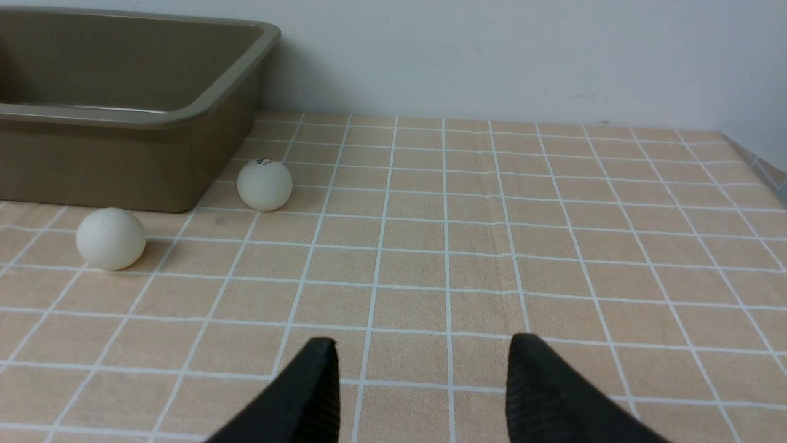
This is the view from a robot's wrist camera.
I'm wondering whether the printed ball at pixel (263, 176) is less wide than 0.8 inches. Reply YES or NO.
NO.
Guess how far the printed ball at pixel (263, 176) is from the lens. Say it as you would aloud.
Sixteen inches.
